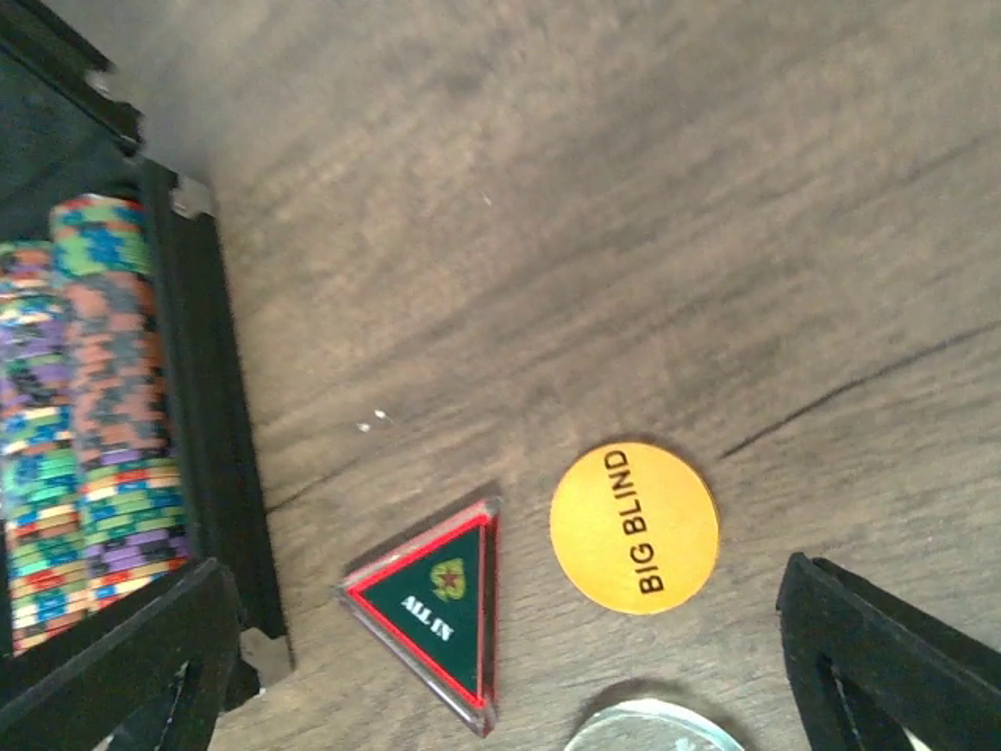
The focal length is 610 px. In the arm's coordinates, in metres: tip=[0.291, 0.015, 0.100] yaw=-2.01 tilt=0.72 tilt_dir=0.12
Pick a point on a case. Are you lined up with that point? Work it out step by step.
Case: at (205, 393)
Spot straight below the gripper: (632, 540)
Offset right in the picture ≈ -0.152 m
Offset up in the picture ≈ 0.047 m
Picture right, in the arm's axes = (cos(yaw), sin(yaw)) = (cos(-2.01), sin(-2.01)) = (-0.425, -0.905)
Picture up, in the arm's axes = (-sin(yaw), cos(yaw)) = (0.905, -0.425)
Move = offset right * picture right + offset up * picture up = -0.152 * (-0.425, -0.905) + 0.047 * (0.905, -0.425) = (0.107, 0.118) m
Target = tip + move = (0.291, 0.015) + (0.107, 0.118) = (0.398, 0.133) m
Length of the move = sqrt(0.107^2 + 0.118^2) = 0.159 m
Lined up (within 0.02 m)? 0.159 >= 0.02, so no
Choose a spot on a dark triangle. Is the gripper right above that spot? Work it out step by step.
Dark triangle: at (430, 601)
Spot straight below the gripper: (632, 540)
Offset right in the picture ≈ -0.064 m
Offset up in the picture ≈ -0.022 m
Picture right, in the arm's axes = (cos(yaw), sin(yaw)) = (cos(-2.01), sin(-2.01)) = (-0.425, -0.905)
Picture up, in the arm's axes = (-sin(yaw), cos(yaw)) = (0.905, -0.425)
Move = offset right * picture right + offset up * picture up = -0.064 * (-0.425, -0.905) + (-0.022) * (0.905, -0.425) = (0.007, 0.067) m
Target = tip + move = (0.291, 0.015) + (0.007, 0.067) = (0.298, 0.082) m
Length of the move = sqrt(0.007^2 + 0.067^2) = 0.067 m
Lined up (within 0.02 m)? 0.067 >= 0.02, so no
